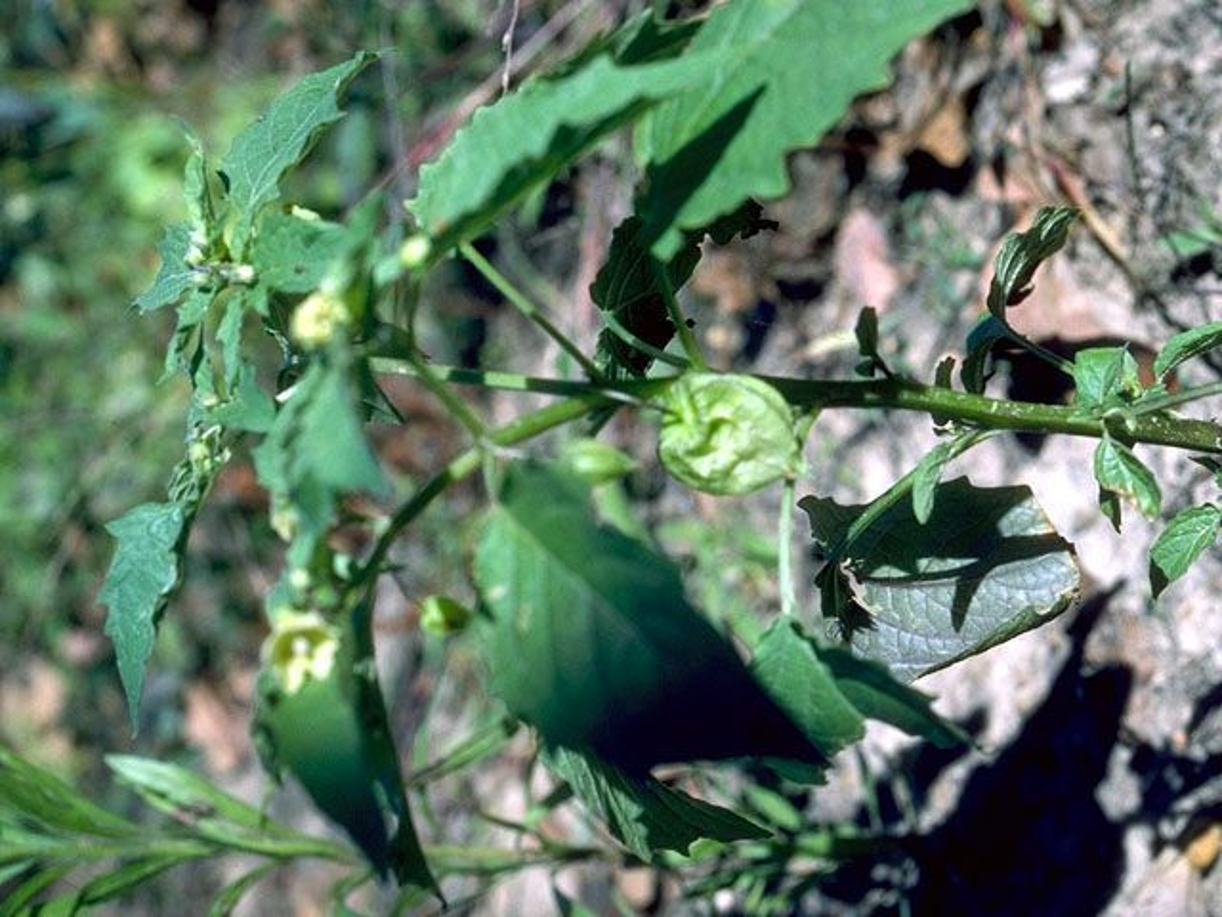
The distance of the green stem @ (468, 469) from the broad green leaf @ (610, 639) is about 50mm.
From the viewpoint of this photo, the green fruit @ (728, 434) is 345mm away.
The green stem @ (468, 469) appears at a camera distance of 334mm.
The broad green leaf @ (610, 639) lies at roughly 308mm from the camera.
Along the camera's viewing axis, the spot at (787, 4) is 331mm out.
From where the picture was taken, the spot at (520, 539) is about 313mm away.
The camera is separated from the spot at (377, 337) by 329mm.
